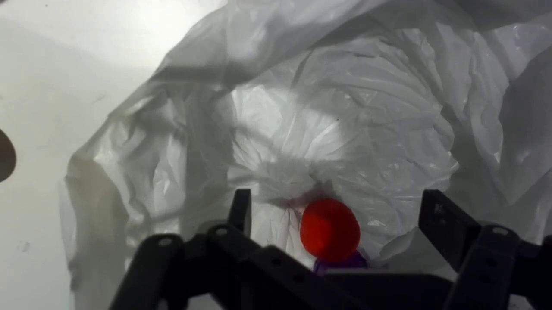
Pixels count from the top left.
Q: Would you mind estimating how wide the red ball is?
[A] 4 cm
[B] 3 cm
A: A
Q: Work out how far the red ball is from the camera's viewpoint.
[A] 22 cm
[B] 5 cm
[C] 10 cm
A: A
